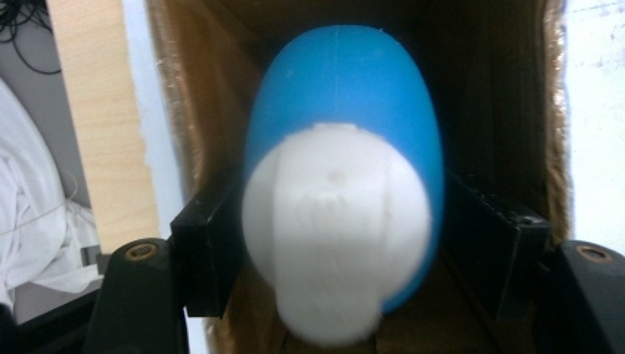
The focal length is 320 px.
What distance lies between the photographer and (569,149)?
220 mm

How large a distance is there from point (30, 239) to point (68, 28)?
108.1 cm

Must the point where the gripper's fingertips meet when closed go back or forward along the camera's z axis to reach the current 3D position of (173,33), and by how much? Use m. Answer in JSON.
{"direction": "back", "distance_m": 0.021}

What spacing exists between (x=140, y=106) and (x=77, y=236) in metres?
1.033

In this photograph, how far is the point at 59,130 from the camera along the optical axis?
3.457 ft

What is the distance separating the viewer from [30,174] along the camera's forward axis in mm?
1033

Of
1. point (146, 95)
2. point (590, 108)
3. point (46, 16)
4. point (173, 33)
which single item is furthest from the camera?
point (46, 16)

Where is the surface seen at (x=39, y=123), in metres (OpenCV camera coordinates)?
(-0.914, -0.179, 1.062)

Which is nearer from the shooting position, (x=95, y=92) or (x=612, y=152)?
(x=612, y=152)

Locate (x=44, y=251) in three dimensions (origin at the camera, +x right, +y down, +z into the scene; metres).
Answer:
(-0.881, 0.249, 1.047)

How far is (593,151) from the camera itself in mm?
217

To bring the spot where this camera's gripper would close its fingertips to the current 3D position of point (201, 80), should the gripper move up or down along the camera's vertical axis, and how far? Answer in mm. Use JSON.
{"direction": "up", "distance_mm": 39}

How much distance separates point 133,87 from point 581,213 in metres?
0.370

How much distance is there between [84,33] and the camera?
0.288 metres

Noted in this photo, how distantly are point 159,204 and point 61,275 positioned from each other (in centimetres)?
109.0

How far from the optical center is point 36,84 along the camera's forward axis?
3.456ft

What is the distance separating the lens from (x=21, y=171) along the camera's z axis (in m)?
1.030

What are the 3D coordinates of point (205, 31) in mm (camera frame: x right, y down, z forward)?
(-37, -51, 112)

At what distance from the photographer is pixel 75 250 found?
105.7 cm

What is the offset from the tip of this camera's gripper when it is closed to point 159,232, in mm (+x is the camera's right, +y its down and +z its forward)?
(-154, 46, 188)

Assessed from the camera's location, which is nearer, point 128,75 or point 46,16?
point 128,75

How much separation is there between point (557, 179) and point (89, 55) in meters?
0.357

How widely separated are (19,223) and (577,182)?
55.33 inches

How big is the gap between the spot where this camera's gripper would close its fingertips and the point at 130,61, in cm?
25.6

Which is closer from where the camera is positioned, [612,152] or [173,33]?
[173,33]

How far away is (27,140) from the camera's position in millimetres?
1041

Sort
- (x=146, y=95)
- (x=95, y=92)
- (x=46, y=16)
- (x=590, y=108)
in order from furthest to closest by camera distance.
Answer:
(x=46, y=16) → (x=95, y=92) → (x=146, y=95) → (x=590, y=108)
